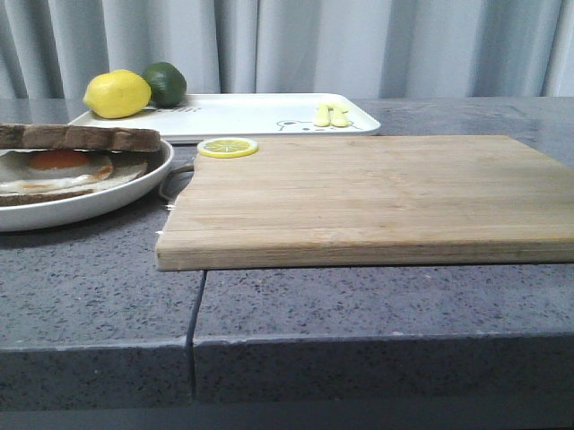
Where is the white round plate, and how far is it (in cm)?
(32, 214), 27.3 cm
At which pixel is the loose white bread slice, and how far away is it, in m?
(21, 138), 0.312 m
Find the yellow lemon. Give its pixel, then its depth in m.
(114, 94), 0.585 m
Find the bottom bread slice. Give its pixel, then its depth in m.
(6, 199), 0.309 m
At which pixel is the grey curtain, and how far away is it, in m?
(50, 49), 0.852 m
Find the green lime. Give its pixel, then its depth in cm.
(169, 85), 65.2 cm
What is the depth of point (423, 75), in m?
0.849
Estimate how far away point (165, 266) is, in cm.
25.4
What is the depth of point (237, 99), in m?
0.731
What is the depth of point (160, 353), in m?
0.205
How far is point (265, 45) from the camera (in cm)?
75.9
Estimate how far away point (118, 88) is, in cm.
58.8
